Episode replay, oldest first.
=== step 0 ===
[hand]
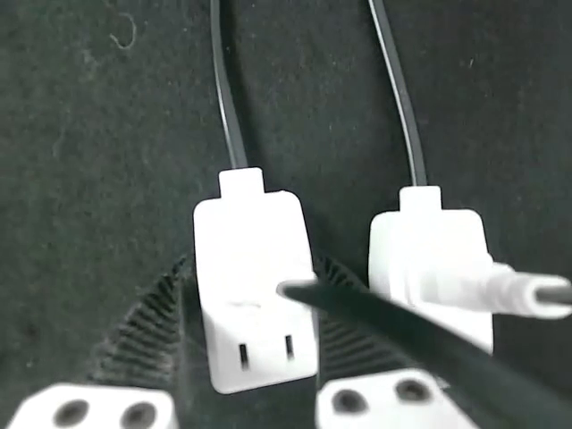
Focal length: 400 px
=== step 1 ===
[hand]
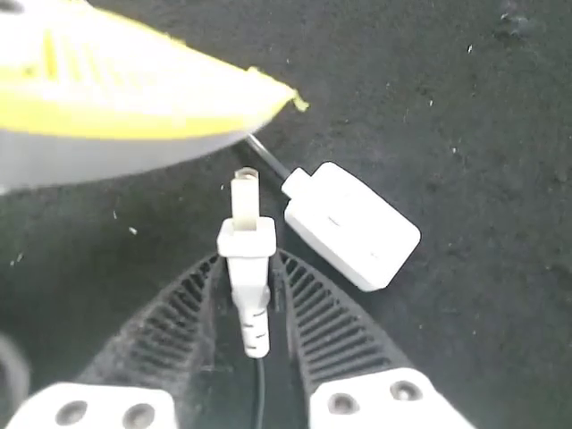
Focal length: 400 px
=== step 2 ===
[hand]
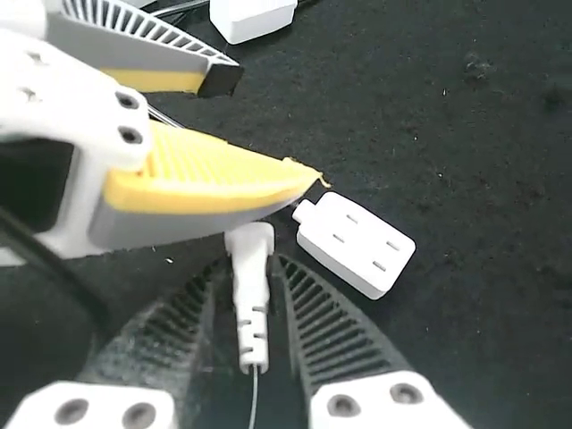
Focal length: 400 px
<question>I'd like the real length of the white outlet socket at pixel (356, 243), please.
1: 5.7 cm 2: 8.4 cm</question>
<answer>1</answer>
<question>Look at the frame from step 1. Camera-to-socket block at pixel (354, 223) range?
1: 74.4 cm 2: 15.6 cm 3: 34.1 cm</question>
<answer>2</answer>
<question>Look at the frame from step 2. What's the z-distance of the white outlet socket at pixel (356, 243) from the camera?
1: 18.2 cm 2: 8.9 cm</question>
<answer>1</answer>
